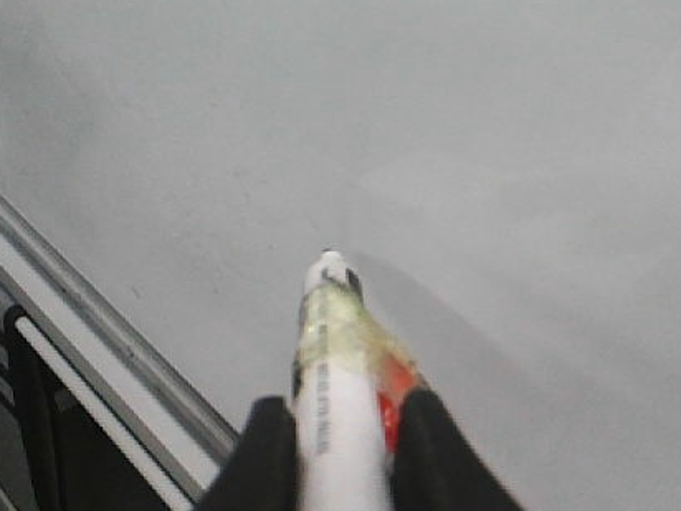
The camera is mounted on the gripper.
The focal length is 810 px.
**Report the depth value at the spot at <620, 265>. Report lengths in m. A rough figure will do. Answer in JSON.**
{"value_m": 0.17}

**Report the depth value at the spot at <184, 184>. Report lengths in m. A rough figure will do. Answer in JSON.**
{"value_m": 0.30}

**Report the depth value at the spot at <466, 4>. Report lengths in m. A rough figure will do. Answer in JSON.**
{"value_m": 0.18}

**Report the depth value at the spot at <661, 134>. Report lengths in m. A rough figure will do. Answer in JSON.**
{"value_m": 0.16}

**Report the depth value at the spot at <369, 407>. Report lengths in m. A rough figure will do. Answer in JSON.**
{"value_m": 0.11}

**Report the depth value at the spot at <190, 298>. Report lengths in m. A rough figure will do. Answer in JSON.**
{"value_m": 0.33}

